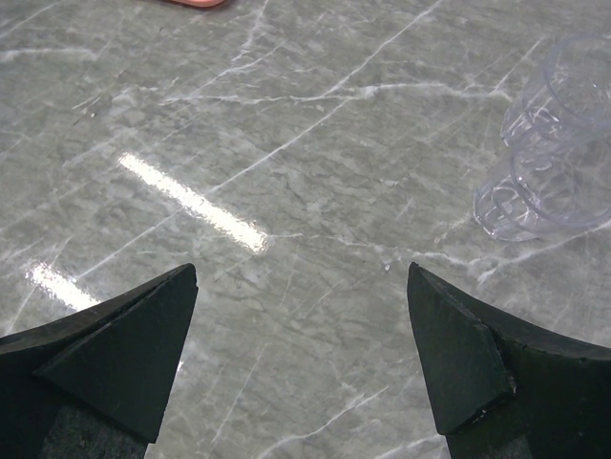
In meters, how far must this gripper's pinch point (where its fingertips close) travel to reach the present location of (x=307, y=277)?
0.192

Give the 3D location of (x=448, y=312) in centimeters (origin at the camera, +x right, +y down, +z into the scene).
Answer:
(3.6, 2.3, 10.1)

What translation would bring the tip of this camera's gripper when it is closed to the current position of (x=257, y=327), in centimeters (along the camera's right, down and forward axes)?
(-4.3, 6.9, 17.8)

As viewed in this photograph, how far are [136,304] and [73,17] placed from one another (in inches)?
17.81

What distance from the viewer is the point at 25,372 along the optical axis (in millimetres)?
62

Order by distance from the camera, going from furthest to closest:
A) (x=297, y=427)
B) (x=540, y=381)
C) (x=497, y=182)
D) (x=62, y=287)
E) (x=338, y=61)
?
1. (x=338, y=61)
2. (x=497, y=182)
3. (x=62, y=287)
4. (x=297, y=427)
5. (x=540, y=381)

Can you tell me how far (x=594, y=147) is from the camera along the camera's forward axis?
380mm

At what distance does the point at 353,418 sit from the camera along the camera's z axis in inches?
12.18

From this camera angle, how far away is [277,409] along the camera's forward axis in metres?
0.310

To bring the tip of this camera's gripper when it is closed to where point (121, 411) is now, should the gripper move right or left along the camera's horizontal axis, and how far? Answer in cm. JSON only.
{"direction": "left", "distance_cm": 4.2}

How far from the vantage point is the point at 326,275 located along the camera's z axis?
1.115 ft

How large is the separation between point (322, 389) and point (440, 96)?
0.311 meters

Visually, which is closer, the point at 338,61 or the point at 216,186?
the point at 216,186

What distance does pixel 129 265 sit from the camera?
0.339 m

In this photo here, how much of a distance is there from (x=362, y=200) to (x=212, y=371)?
0.665ft

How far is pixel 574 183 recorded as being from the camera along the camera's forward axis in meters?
0.369

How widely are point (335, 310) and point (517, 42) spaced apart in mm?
355

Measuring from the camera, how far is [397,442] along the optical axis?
1.001 feet

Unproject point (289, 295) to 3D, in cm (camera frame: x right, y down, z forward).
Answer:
(-2.1, 6.1, 33.4)

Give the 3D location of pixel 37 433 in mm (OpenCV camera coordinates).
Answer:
(-50, 37, 68)

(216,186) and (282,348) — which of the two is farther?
(216,186)

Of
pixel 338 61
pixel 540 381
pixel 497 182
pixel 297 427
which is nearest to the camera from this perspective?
pixel 540 381

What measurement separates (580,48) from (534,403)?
0.491 metres

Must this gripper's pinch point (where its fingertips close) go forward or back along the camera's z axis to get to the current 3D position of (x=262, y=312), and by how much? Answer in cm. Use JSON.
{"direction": "forward", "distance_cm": 18.1}

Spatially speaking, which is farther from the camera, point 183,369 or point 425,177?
point 425,177

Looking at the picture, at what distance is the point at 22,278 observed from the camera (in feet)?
1.095

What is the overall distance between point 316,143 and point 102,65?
243 millimetres
